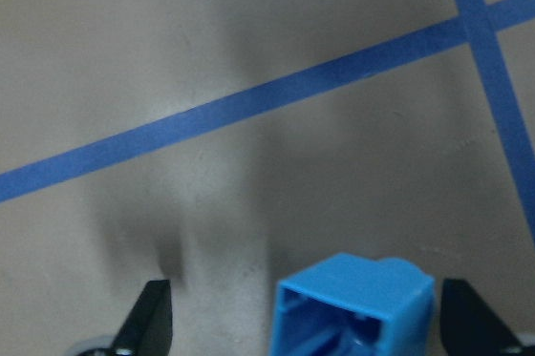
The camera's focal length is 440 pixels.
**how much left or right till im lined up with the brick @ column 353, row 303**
About 11mm right, I think.

